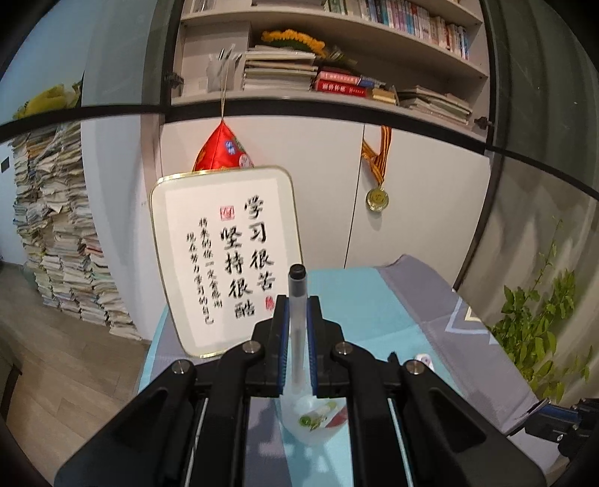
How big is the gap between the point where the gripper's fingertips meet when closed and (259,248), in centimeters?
18.0

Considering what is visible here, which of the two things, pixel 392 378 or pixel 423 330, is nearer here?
pixel 392 378

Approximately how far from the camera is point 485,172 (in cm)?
59.8

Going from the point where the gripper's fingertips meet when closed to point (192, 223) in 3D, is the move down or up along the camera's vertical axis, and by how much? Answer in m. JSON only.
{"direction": "up", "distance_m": 0.061}

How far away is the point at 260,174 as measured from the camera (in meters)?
0.296

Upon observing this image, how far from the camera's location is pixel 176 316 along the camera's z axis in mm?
256

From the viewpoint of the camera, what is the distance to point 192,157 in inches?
19.50

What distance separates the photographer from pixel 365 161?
0.557 m

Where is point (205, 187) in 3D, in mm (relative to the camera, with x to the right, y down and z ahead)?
(-121, -72, 267)

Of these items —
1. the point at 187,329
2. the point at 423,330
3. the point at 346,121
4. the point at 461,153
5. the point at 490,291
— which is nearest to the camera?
the point at 187,329

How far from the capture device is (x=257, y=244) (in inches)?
11.77

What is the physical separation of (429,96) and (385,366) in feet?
2.808

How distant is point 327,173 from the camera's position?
563 millimetres

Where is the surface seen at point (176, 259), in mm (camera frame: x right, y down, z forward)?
(-154, 18, 256)

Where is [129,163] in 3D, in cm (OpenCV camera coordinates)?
(-41.8, -19.7, 41.9)

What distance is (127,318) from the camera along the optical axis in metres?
0.751

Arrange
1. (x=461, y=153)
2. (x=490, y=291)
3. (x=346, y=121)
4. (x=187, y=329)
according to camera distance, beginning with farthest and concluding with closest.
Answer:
(x=490, y=291) > (x=461, y=153) > (x=346, y=121) > (x=187, y=329)

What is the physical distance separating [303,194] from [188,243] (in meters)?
0.376

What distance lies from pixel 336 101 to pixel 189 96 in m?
0.372

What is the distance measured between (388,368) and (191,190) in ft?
0.910

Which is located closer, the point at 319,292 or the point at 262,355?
the point at 262,355

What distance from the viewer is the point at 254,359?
73mm

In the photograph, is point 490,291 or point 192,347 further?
point 490,291

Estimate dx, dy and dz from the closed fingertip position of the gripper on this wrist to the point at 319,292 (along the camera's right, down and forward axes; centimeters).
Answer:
(3.4, 5.4, 28.6)

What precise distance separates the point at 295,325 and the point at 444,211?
738 mm

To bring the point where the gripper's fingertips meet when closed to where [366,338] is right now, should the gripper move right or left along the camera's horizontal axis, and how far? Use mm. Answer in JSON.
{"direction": "right", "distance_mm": 103}

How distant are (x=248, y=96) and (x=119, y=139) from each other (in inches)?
13.32
